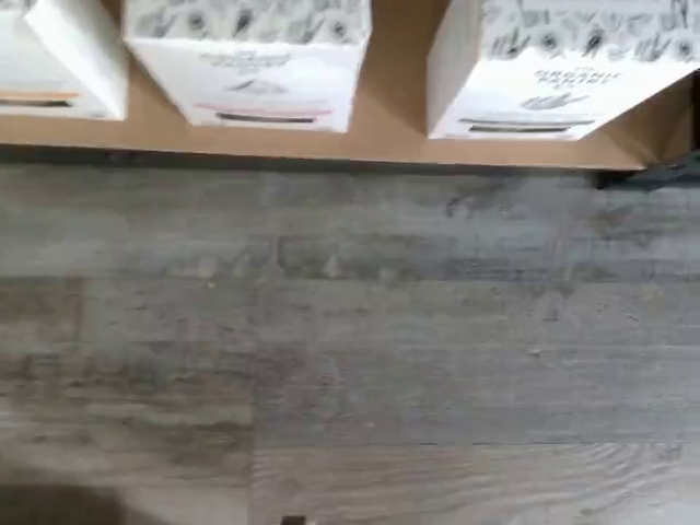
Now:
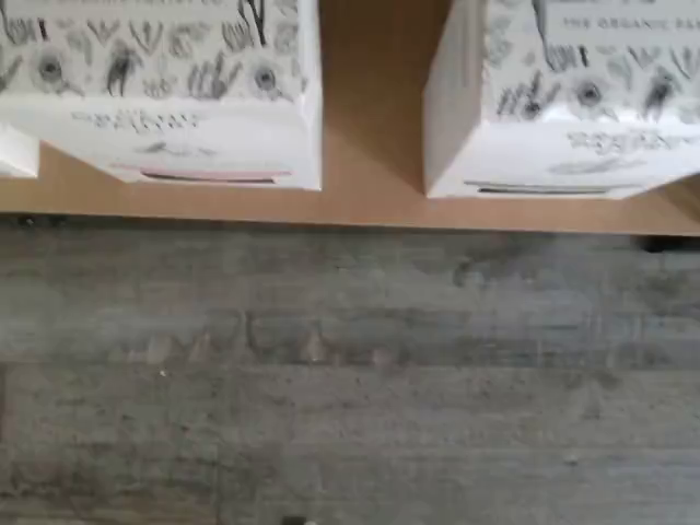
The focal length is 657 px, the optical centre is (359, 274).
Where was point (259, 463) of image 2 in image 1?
[290, 356]
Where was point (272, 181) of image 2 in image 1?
[314, 120]
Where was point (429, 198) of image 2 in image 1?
[430, 139]
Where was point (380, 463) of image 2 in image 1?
[386, 356]
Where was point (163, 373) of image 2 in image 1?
[211, 285]
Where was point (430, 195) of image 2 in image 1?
[431, 136]
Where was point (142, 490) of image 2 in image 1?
[196, 378]
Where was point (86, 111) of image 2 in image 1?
[212, 52]
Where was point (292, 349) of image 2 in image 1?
[315, 267]
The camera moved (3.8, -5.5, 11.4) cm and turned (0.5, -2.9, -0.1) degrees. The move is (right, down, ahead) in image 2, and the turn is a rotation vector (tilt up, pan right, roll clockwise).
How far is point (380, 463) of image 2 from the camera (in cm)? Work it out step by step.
In image 1: (386, 356)
Lens distortion: small
With the camera's turn undone = (386, 356) rotated by (-0.5, 2.9, 0.1) degrees = (419, 362)
Shift in y = 362 − 463 = -101 px
Pixels from centre = 362 − 274 = 88 px
Depth = (focal length × move down − pixels from centre × move ahead) ÷ shift = (657 × (-5.5) − 88 × 11.4) ÷ (-101) = (-3613.5 − 1003.2) ÷ (-101) = -4616.7 ÷ (-101) = 45.7 cm
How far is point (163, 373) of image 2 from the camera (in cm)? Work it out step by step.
In image 1: (211, 285)
Lens distortion: small
With the camera's turn undone = (211, 285) rotated by (-0.5, 2.9, 0.1) degrees = (246, 290)
Shift in x = 246 − 163 = 83 px
Pixels from centre = 246 − 359 = -113 px
Depth = (focal length × move right − pixels from centre × move ahead) ÷ shift = (657 × 3.8 − (-113) × 11.4) ÷ 83 = (2496.6 − (-1288.2)) ÷ 83 = 3784.8 ÷ 83 = 45.6 cm
